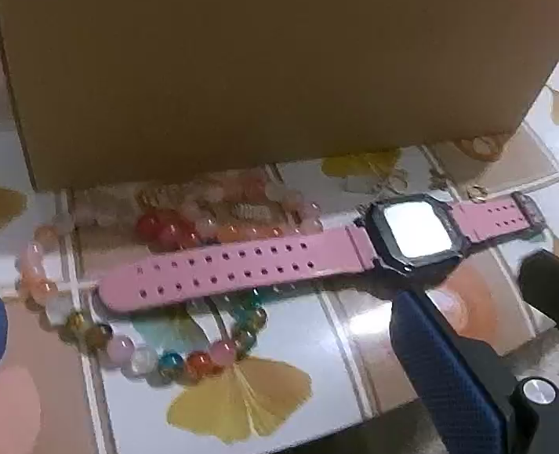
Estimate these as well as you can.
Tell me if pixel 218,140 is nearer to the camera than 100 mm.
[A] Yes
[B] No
B
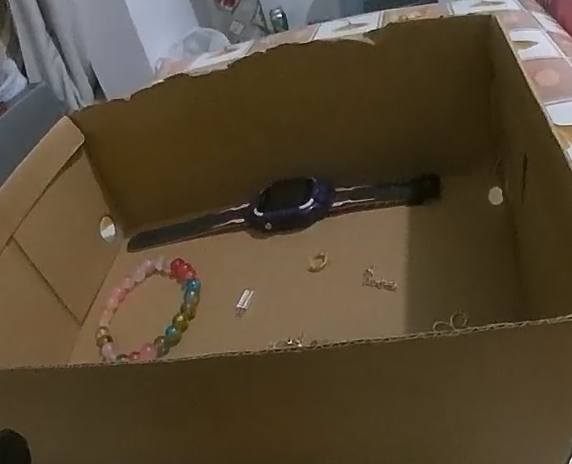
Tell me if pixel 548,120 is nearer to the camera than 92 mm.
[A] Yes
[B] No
B
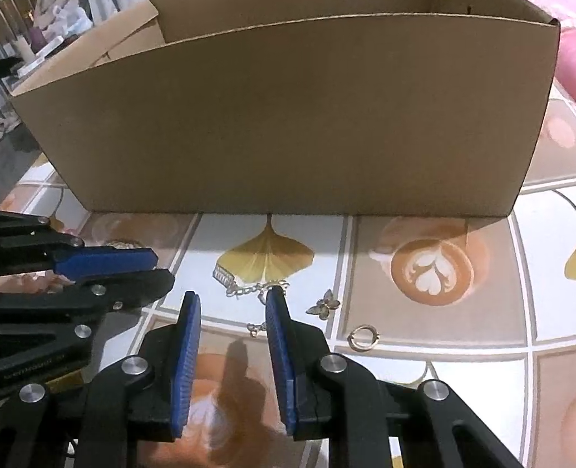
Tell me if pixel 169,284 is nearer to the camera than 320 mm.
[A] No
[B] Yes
B
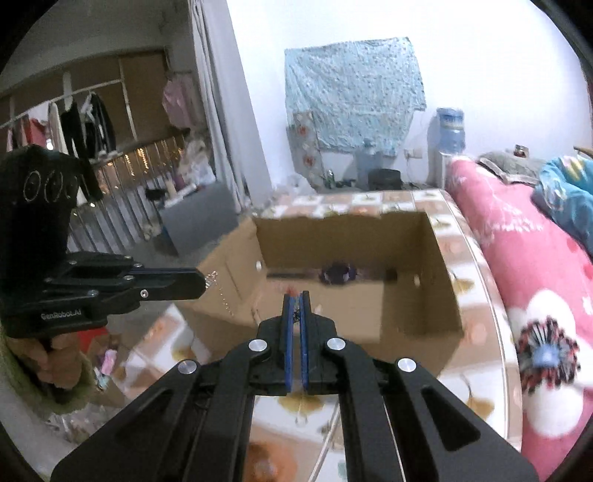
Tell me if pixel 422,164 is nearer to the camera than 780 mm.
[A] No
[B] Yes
A
